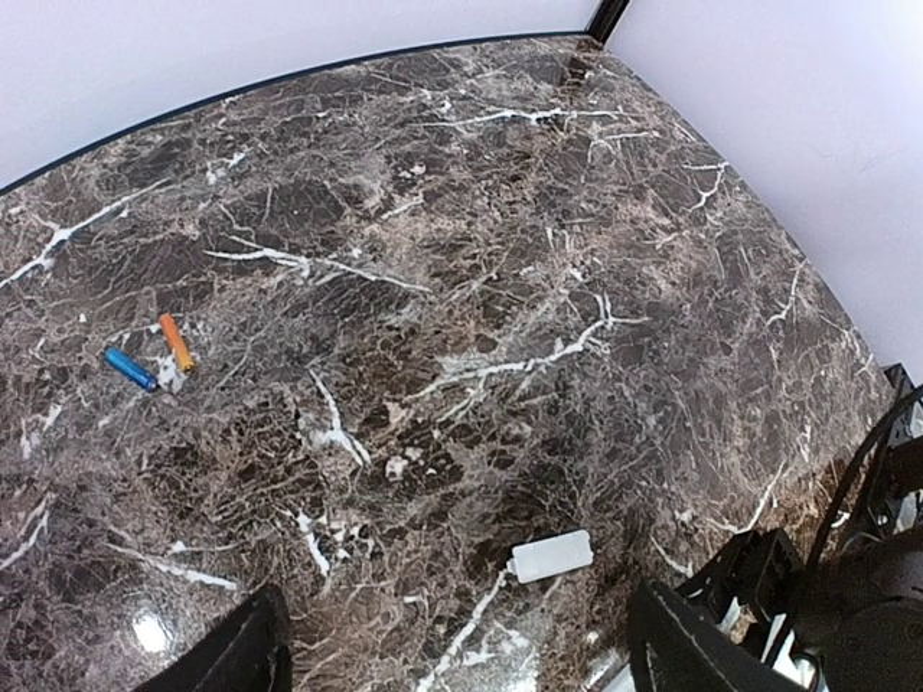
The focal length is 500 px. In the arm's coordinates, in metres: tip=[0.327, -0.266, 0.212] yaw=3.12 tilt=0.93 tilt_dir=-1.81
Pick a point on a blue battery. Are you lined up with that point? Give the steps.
Blue battery: at (117, 359)
Where the gripper would land if lowered straight down: (365, 593)
Error right in the image ≈ -0.173 m
Error up in the image ≈ 0.125 m
Image right, in the arm's axes = (cos(yaw), sin(yaw)) = (cos(3.12), sin(3.12)) = (-1.000, 0.022)
Image up, in the arm's axes = (-sin(yaw), cos(yaw)) = (-0.022, -1.000)
Move = error right × image right + error up × image up = -0.173 × (-1.000, 0.022) + 0.125 × (-0.022, -1.000) = (0.170, -0.129) m
Target = tip + move = (0.327, -0.266) + (0.170, -0.129) = (0.497, -0.395) m
Length of the move = √(0.170² + (-0.129)²) = 0.213 m
Lined up (within 0.02 m)? 0.213 ≥ 0.02, so no
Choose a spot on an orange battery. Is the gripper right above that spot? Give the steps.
Orange battery: at (175, 339)
Where the gripper would land if lowered straight down: (365, 593)
Error right in the image ≈ -0.135 m
Error up in the image ≈ 0.144 m
Image right, in the arm's axes = (cos(yaw), sin(yaw)) = (cos(3.12), sin(3.12)) = (-1.000, 0.022)
Image up, in the arm's axes = (-sin(yaw), cos(yaw)) = (-0.022, -1.000)
Move = error right × image right + error up × image up = -0.135 × (-1.000, 0.022) + 0.144 × (-0.022, -1.000) = (0.132, -0.147) m
Target = tip + move = (0.327, -0.266) + (0.132, -0.147) = (0.459, -0.413) m
Length of the move = √(0.132² + (-0.147)²) = 0.198 m
Lined up (within 0.02 m)? 0.198 ≥ 0.02, so no
